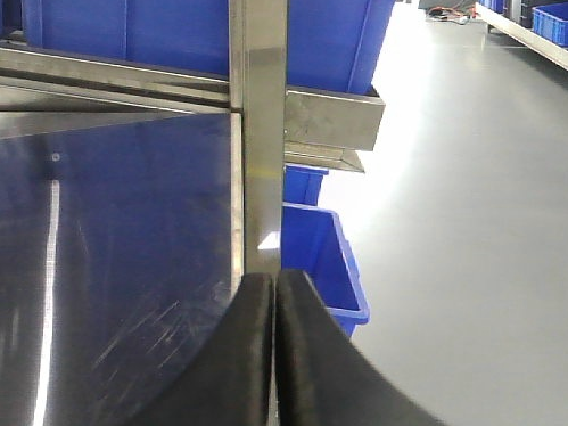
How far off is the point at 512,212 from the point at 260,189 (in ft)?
5.274

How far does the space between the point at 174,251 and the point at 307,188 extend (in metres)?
1.023

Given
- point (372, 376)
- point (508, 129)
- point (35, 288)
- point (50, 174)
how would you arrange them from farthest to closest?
point (508, 129) → point (50, 174) → point (35, 288) → point (372, 376)

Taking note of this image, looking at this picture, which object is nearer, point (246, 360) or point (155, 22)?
point (246, 360)

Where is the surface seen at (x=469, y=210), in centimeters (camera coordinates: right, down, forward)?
(67.2, -1.2, 206.7)

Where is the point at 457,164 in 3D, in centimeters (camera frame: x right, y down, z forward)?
(72.9, -20.5, 238.6)

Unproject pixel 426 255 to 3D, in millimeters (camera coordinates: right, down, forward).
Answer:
(451, 134, 1815)

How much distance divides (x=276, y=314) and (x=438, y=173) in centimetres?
230.7

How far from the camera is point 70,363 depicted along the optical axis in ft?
1.009

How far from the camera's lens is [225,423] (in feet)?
0.222

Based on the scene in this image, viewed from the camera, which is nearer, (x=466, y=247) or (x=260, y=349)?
(x=260, y=349)

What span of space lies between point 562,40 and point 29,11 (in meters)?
3.134

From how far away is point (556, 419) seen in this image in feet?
4.224

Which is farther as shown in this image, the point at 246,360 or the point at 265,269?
the point at 265,269

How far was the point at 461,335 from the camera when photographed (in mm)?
1505

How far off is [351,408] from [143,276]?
0.322m

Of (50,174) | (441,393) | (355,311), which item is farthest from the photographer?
(441,393)

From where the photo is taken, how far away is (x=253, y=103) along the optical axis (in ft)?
2.095

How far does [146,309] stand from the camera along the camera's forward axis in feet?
1.142

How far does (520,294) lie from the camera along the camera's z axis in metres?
1.657

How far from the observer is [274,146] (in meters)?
0.666

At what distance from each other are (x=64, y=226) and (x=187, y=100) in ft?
0.982

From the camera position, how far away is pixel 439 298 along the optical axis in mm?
1629
